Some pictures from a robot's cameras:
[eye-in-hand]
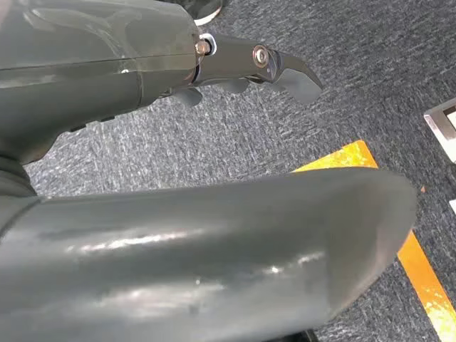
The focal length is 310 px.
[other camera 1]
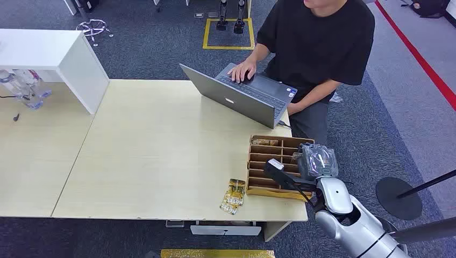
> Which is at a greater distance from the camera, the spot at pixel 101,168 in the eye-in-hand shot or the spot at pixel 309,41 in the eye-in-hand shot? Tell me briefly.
The spot at pixel 101,168 in the eye-in-hand shot is the farther one.
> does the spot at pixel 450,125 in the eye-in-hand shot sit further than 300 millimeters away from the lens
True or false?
true
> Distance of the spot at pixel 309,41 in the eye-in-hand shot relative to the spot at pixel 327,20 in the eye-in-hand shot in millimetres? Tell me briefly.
Roughly 77 millimeters in a straight line.
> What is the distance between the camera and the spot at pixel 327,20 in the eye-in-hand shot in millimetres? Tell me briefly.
The spot at pixel 327,20 in the eye-in-hand shot sits about 864 millimeters away.
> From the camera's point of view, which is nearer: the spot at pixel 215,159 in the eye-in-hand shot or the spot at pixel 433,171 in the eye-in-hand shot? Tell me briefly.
The spot at pixel 433,171 in the eye-in-hand shot is the nearer one.
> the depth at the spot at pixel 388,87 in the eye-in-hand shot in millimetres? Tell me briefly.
I'd say 771 millimeters.
